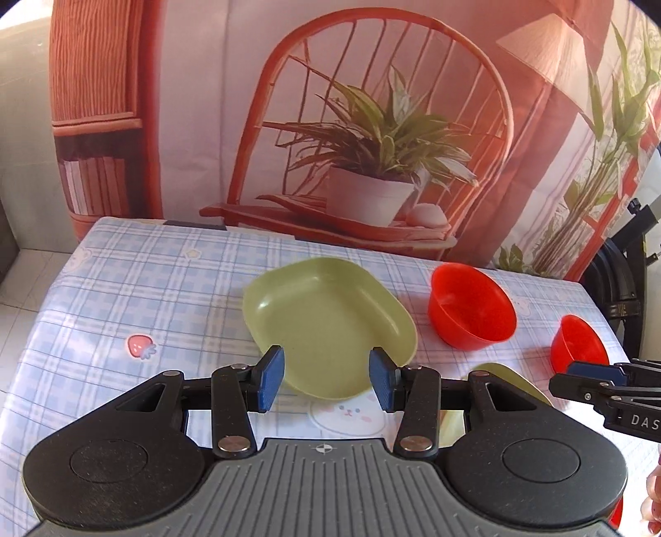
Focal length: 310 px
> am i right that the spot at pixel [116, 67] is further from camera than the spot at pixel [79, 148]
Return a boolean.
False
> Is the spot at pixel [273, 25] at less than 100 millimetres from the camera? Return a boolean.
False
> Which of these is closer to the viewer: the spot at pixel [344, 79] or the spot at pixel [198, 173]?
The spot at pixel [344, 79].
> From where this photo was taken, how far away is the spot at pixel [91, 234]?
295 millimetres.
